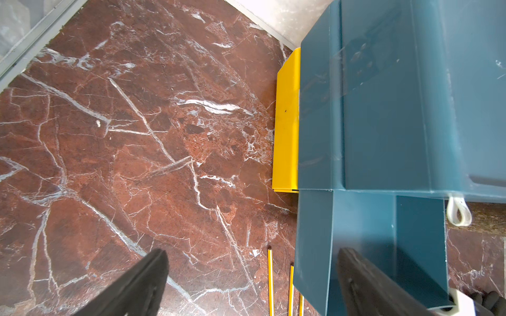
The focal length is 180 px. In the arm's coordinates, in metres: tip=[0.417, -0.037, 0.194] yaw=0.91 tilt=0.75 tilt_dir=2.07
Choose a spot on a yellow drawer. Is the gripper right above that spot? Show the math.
Yellow drawer: pixel (286, 123)
Going straight down, the gripper lands at: (209, 219)
Offset right in the picture ~ 0.102 m
Offset up in the picture ~ 0.133 m
Picture right, in the arm's axes = (cos(yaw), sin(yaw)) = (cos(0.91), sin(0.91)) = (0.614, 0.790)
Picture up, in the arm's axes = (-sin(yaw), cos(yaw)) = (-0.790, 0.614)
Move = offset right * picture right + offset up * picture up = 0.102 * (0.614, 0.790) + 0.133 * (-0.790, 0.614) = (-0.042, 0.162) m
New position = tip + move = (0.417, -0.037) + (-0.042, 0.162) = (0.375, 0.125) m
Distance to move = sqrt((-0.042)**2 + 0.162**2) = 0.167 m
Lined up (within 0.02 m)? 0.167 >= 0.02, so no
